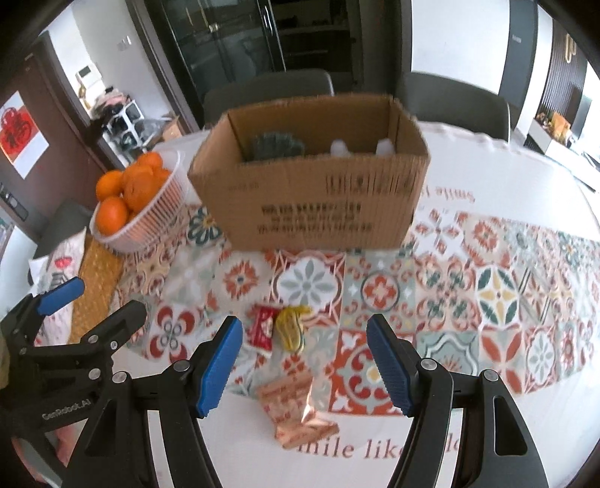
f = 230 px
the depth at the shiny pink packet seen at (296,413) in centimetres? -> 18.8
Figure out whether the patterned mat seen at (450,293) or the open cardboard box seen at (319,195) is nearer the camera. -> open cardboard box
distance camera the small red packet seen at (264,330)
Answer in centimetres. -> 25.2
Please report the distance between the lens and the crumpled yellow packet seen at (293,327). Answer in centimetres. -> 24.7
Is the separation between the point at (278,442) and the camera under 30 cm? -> yes
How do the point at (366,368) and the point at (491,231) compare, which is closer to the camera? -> point at (366,368)
